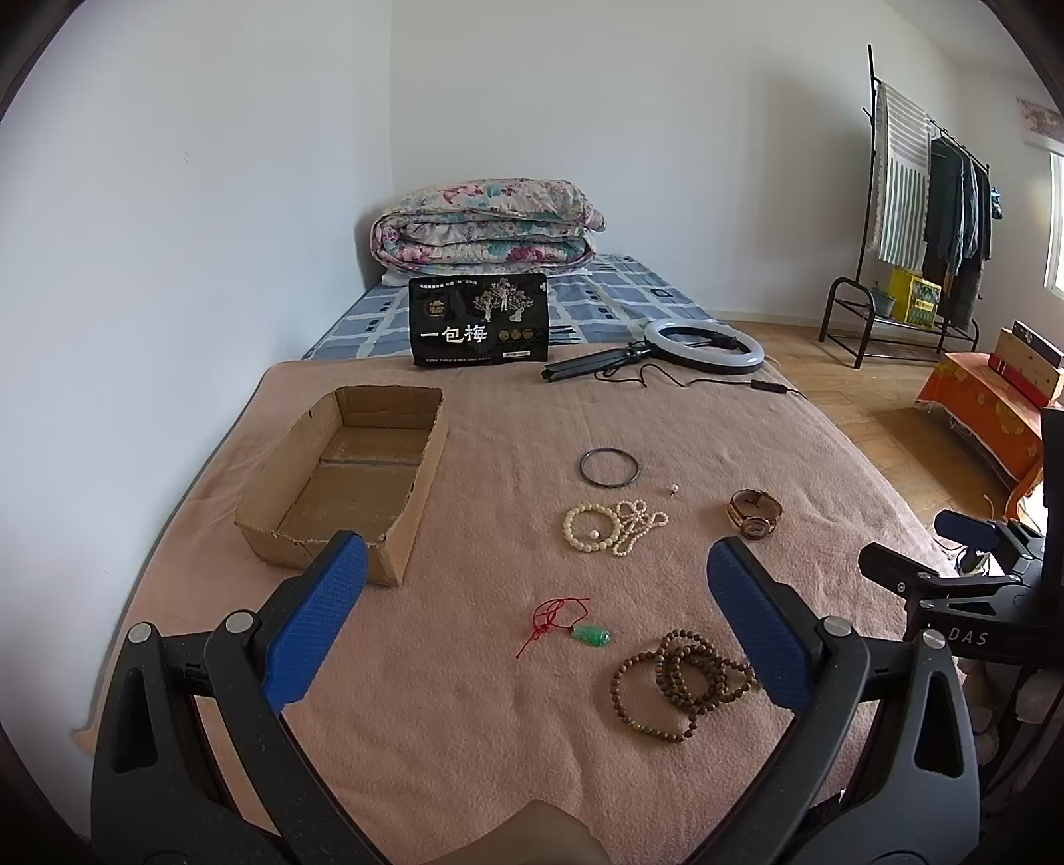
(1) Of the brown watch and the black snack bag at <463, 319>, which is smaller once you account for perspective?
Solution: The brown watch.
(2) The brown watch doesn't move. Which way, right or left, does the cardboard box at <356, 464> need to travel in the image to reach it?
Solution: Right.
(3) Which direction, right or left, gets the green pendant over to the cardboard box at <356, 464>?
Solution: Left.
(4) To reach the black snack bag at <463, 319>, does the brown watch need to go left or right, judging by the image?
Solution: Left.
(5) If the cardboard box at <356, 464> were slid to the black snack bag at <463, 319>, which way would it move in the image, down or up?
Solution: Up.
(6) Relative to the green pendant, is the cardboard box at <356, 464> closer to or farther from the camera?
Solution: Farther.
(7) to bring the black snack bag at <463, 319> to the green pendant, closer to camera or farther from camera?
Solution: Closer.
